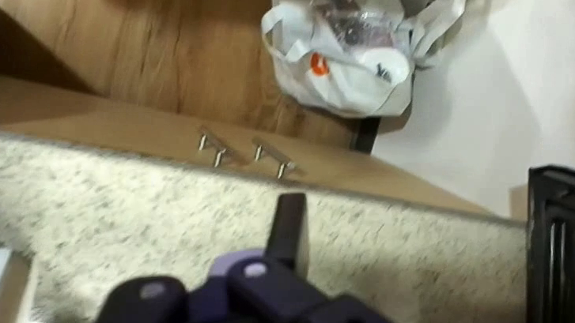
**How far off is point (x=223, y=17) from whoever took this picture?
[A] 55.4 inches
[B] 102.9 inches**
[A] 55.4 inches

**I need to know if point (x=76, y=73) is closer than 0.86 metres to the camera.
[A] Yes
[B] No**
[B] No

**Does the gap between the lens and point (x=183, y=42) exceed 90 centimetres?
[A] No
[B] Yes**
[B] Yes

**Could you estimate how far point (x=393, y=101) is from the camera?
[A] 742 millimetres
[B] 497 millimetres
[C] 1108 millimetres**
[C] 1108 millimetres

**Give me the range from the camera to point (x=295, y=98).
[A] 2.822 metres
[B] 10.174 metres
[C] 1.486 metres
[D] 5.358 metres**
[C] 1.486 metres

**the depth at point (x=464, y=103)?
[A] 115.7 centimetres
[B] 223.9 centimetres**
[A] 115.7 centimetres

